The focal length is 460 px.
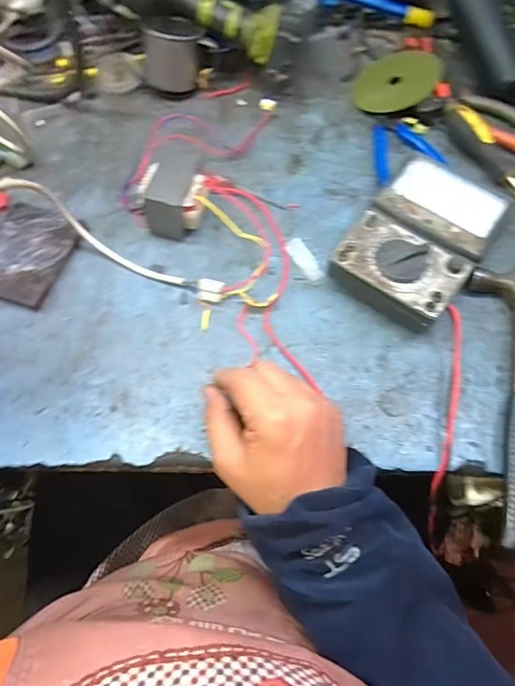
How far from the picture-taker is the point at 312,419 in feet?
1.06

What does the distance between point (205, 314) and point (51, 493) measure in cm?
39.4

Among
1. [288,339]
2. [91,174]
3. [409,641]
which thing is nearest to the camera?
[409,641]

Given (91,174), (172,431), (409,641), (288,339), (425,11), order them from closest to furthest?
(409,641) < (172,431) < (288,339) < (91,174) < (425,11)

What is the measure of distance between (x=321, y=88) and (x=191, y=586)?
22.47 inches

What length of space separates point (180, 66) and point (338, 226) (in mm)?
273

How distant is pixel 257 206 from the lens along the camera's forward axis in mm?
483

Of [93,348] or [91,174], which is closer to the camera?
[93,348]

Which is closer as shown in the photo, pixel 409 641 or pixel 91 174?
pixel 409 641

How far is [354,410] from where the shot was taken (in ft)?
1.30

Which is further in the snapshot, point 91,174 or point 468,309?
point 91,174

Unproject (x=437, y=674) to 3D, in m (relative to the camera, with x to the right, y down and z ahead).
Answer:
(0.118, 0.218, 0.302)

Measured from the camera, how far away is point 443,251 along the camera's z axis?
0.41 m

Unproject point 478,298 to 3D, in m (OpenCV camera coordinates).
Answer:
(0.215, -0.043, 0.446)

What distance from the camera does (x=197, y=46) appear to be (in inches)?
20.72

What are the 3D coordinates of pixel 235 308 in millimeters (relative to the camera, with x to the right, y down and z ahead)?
(-21, -33, 433)

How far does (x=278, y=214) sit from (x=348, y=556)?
1.086 ft

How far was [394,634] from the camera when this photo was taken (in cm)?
30.2

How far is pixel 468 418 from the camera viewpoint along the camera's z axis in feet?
1.29

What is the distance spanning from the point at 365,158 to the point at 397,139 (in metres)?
0.05

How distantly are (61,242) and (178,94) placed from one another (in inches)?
9.74

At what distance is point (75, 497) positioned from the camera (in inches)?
25.64

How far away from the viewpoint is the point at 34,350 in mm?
419
